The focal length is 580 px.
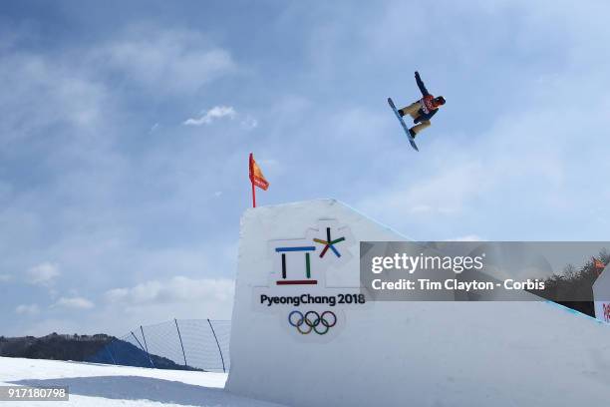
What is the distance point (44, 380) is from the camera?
30.9 ft

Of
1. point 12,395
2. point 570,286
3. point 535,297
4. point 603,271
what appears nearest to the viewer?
point 12,395

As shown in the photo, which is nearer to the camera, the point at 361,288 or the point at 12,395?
the point at 12,395

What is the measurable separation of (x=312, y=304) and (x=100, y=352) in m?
13.1

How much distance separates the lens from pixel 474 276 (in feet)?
34.2

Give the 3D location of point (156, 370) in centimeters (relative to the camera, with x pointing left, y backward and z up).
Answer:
(389, -1512, -439)

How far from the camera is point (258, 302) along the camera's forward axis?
11.0m

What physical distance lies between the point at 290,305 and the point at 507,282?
13.0 feet

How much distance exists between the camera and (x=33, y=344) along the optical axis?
28797 mm

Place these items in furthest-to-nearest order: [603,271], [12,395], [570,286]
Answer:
1. [570,286]
2. [603,271]
3. [12,395]

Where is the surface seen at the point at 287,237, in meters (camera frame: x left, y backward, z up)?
(0.33, -11.05, -0.66)

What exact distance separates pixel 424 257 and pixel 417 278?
0.44 metres

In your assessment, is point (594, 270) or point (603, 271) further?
point (594, 270)

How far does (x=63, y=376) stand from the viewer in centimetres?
1005

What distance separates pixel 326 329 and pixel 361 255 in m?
1.51

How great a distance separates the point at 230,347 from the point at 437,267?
421 centimetres

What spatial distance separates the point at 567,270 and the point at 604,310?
1860 centimetres

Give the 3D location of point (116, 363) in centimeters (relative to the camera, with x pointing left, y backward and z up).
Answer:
(666, -2030, -564)

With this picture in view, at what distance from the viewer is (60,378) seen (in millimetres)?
9797

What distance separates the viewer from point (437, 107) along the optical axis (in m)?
16.8

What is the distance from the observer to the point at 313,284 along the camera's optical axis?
1085 centimetres

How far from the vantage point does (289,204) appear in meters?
11.2

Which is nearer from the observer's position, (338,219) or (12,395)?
(12,395)
